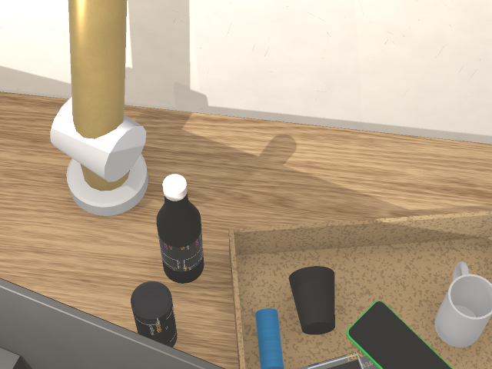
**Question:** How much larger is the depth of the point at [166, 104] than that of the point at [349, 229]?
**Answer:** 0.26 m.

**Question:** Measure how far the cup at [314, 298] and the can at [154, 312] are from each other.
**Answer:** 0.23 m.

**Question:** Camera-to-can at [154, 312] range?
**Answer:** 1.19 m.

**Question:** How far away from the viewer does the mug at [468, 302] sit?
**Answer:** 1.32 m.

